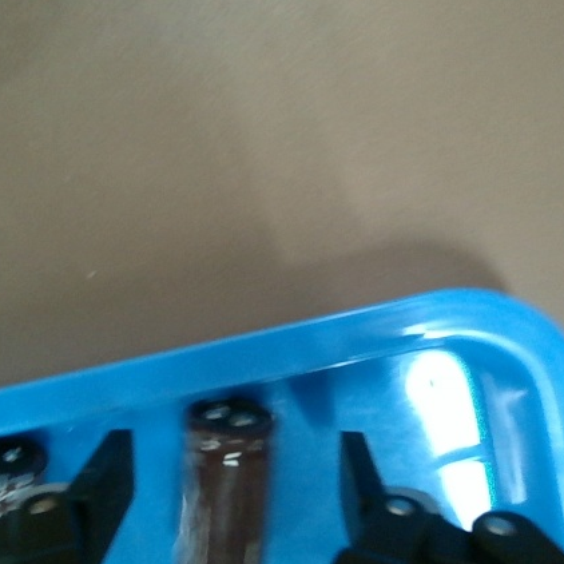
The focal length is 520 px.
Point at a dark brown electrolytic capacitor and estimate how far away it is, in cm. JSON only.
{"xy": [226, 499], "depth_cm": 15.6}
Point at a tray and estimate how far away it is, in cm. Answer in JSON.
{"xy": [370, 330], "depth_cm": 13.9}
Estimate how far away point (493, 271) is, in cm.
16.6
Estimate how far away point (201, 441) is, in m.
0.160
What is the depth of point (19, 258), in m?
0.176
